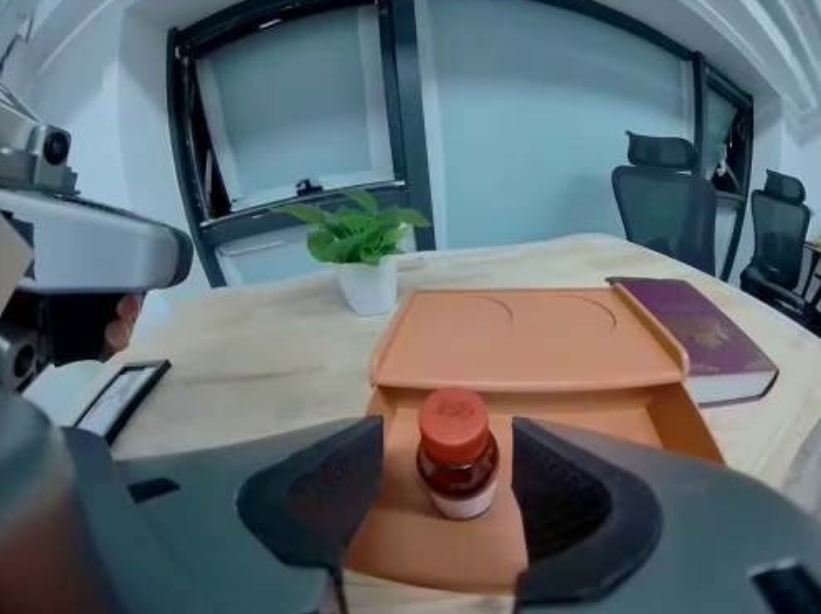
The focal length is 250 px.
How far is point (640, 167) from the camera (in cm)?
73.8
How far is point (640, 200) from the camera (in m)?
0.743
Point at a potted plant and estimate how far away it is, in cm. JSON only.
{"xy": [359, 241], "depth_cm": 32.5}
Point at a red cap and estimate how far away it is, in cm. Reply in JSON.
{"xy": [455, 418], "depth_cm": 9.6}
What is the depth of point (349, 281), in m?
0.361
